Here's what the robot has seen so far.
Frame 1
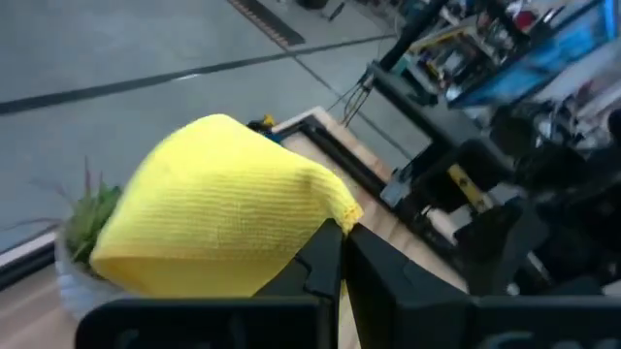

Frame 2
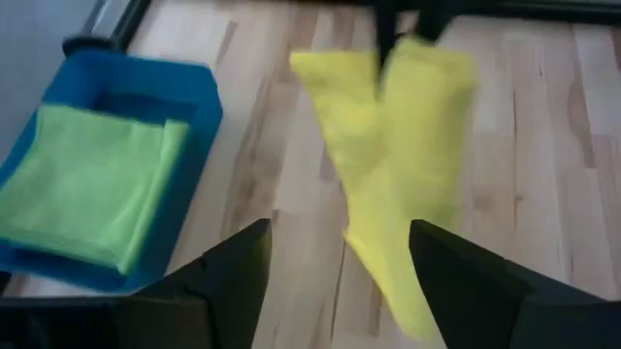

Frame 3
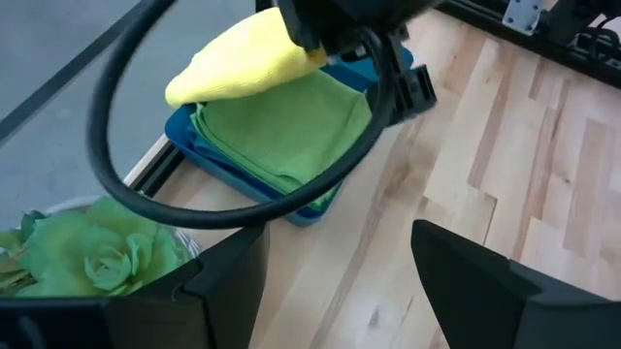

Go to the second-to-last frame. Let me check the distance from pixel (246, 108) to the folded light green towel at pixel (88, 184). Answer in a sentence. The Euclidean distance from pixel (246, 108) to the folded light green towel at pixel (88, 184) measures 7.7 inches.
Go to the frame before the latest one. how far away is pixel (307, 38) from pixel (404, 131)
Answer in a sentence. The 3D distance between pixel (404, 131) and pixel (307, 38) comes to 14.1 inches.
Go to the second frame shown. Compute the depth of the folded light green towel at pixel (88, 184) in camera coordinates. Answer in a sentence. Measured from the camera, the folded light green towel at pixel (88, 184) is 13.0 inches away.
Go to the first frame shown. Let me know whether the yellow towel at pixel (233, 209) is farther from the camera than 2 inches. yes
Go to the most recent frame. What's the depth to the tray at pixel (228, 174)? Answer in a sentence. The range from the camera to the tray at pixel (228, 174) is 13.1 inches.
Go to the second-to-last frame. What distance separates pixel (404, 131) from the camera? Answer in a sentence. The range from the camera to pixel (404, 131) is 5.4 inches.
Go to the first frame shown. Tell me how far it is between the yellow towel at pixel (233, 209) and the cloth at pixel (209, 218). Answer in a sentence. The 3D distance between the yellow towel at pixel (233, 209) and the cloth at pixel (209, 218) comes to 0.4 inches.
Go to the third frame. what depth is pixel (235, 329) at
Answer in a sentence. The z-distance from the camera to pixel (235, 329) is 2.9 inches.
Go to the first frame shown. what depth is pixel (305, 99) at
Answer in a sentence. Looking through the camera, pixel (305, 99) is about 102.2 inches away.
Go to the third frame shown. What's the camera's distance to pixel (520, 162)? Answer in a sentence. Pixel (520, 162) lies at roughly 16.2 inches from the camera.
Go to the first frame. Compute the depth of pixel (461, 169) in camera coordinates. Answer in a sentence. Seen from the camera, pixel (461, 169) lies at a depth of 9.5 inches.
